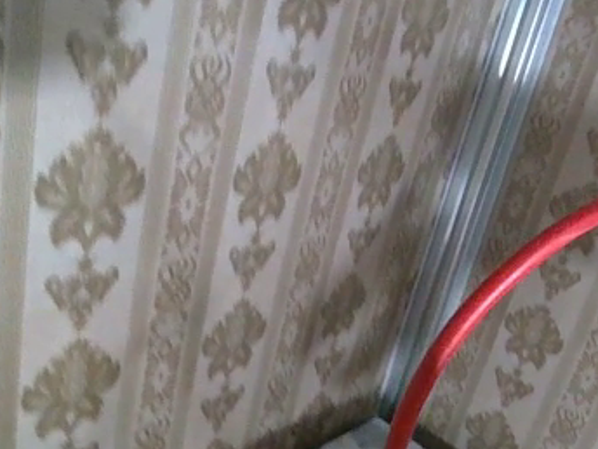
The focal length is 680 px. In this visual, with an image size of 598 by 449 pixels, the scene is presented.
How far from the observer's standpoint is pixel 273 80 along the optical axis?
47.1cm

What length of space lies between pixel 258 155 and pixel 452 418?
442 mm

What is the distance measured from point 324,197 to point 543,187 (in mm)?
251

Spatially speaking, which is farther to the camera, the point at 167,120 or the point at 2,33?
the point at 167,120

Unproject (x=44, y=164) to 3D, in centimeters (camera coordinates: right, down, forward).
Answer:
(-13.2, -3.0, 37.3)

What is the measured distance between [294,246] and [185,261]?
112mm

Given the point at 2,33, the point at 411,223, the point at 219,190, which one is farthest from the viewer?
the point at 411,223

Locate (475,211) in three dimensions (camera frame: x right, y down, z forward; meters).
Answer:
(0.185, -0.014, 0.702)

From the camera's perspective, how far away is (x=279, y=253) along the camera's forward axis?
54.6 centimetres

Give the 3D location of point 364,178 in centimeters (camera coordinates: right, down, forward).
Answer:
(5.7, -3.9, 59.2)

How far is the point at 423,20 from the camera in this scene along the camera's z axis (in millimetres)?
566

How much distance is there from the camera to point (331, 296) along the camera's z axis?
62.7 cm

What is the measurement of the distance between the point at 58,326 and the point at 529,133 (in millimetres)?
481

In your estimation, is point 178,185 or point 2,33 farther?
point 178,185

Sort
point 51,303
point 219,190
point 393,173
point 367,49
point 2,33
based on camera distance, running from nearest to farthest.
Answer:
point 2,33, point 51,303, point 219,190, point 367,49, point 393,173

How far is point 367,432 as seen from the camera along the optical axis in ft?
2.401

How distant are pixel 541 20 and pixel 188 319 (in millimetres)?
431

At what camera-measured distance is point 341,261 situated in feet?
2.024

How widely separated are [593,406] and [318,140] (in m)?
0.397

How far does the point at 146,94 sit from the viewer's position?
0.403m

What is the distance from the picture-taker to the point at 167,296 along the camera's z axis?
47.4cm

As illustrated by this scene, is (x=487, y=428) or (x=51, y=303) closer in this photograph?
(x=51, y=303)

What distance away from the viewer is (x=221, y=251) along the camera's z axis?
19.57 inches
